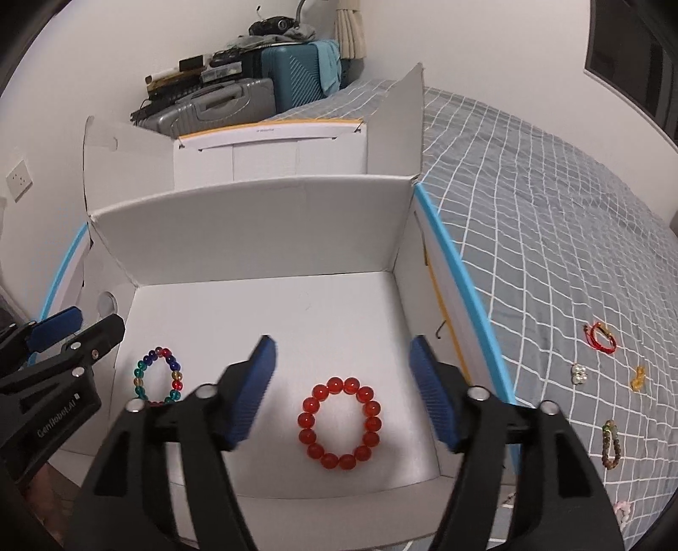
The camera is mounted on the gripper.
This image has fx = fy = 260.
I want to know how far the spot at <225, 148> is from the camera.
(A) 15 inches
(B) 7 inches
Answer:
A
For the spot at <276, 101> and the spot at <374, 446>, whose distance to the camera is larger?
(A) the spot at <374, 446>
(B) the spot at <276, 101>
Answer:
B
Figure out whether the spot at <181, 394> or the spot at <439, 168> is nearer the camera.
(A) the spot at <181, 394>
(B) the spot at <439, 168>
Answer:
A
I'd like the distance from the camera to the spot at <381, 196>.
(A) 5 inches
(B) 2 inches
(C) 8 inches
(D) 3 inches
Answer:
C
